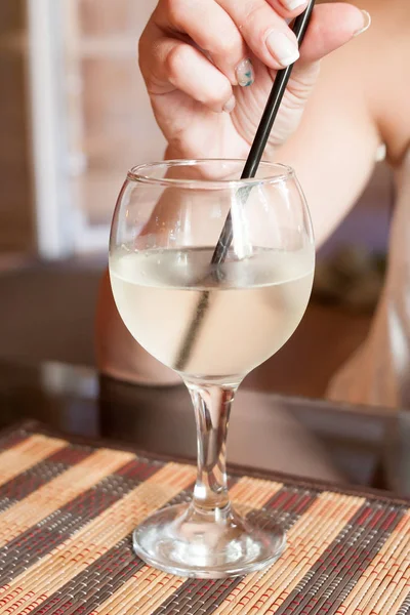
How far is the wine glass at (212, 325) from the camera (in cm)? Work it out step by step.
Endpoints: (212, 159), (212, 577)
Actual size ≈ 17.2 cm
Size in pixels = 577 - 159 = 418 px
Focal length ≈ 1590 px
Depth = focal length × actual size / size in pixels = 1590 × 17.2 / 418 = 65.4 cm
